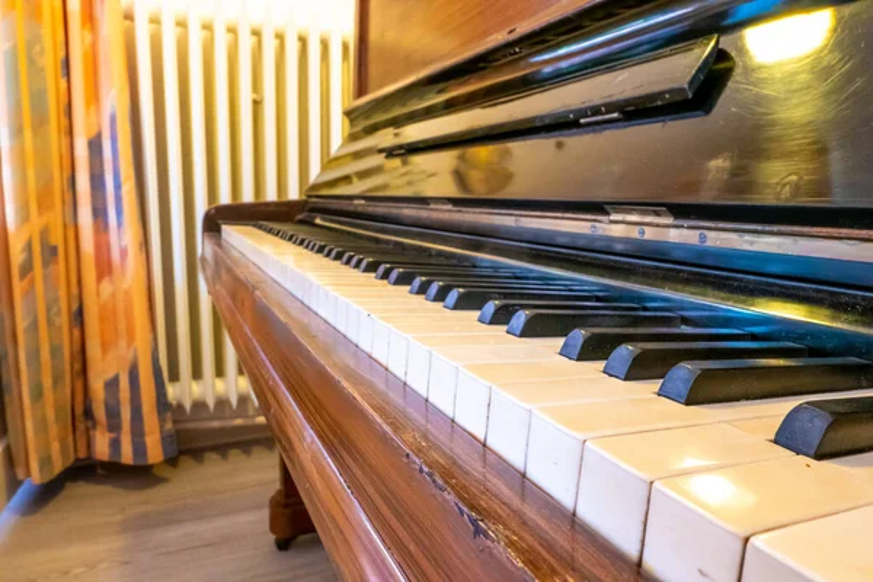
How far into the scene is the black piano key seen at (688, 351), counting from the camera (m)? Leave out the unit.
0.299
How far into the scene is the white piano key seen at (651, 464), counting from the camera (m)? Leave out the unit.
0.212
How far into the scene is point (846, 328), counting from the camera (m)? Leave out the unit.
0.307
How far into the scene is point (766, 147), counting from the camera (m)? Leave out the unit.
0.363
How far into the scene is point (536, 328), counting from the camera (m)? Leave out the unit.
0.348
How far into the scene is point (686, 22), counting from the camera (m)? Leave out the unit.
0.421
